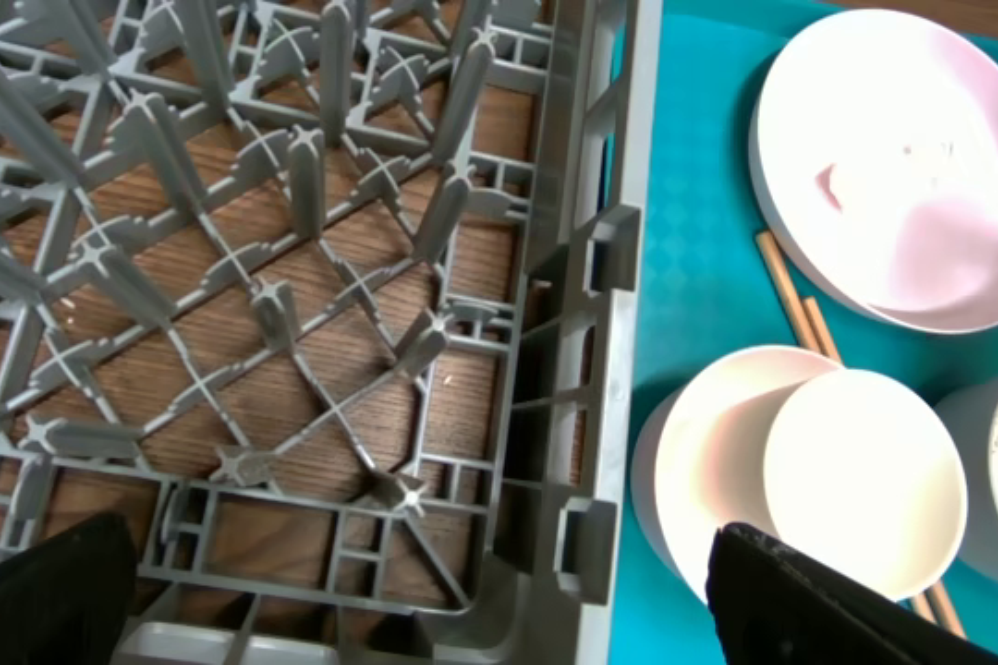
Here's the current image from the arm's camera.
* **lateral correction for the teal tray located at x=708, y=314:** 14.4 cm right
* **the chopstick located at x=812, y=331 depth along approach from the jaw tips:** 20.6 cm
* **the thin wooden strip located at x=769, y=250 separation from fingertips:** 29.1 cm
* **the chopstick located at x=812, y=331 lateral offset from the jaws:** 19.9 cm right
